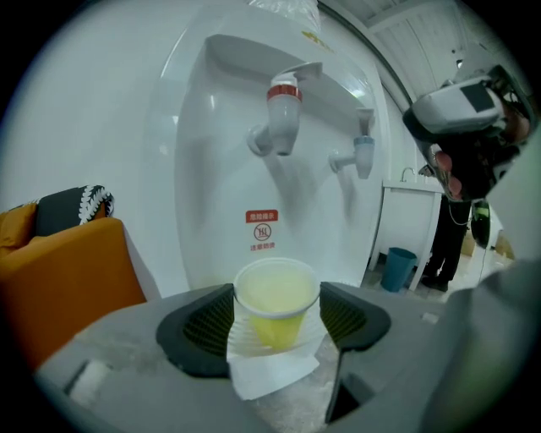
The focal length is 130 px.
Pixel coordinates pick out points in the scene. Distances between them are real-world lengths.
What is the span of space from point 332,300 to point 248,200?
117 mm

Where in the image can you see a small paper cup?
(277, 296)

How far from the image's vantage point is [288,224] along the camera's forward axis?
0.15 metres

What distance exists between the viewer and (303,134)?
0.14 m

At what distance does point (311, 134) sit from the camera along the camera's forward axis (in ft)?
0.46

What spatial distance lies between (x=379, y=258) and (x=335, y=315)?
1.32 m

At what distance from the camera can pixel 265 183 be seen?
0.422ft

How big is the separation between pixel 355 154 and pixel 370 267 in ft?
3.99

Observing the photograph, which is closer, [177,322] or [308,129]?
[177,322]

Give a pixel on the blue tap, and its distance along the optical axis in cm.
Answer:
(358, 155), 17.1 cm

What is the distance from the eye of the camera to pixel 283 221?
14.5 centimetres

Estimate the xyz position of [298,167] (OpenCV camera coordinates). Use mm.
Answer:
(30, -60, 141)

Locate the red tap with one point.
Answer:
(282, 109)

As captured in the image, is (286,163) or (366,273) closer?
(286,163)

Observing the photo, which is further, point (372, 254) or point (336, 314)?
point (372, 254)

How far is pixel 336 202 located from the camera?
0.18 meters

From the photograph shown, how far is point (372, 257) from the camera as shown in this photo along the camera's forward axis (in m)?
0.95

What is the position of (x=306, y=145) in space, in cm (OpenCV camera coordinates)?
(4.1, -9.0, 14.0)

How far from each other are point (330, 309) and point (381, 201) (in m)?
1.19

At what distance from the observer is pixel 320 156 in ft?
0.50
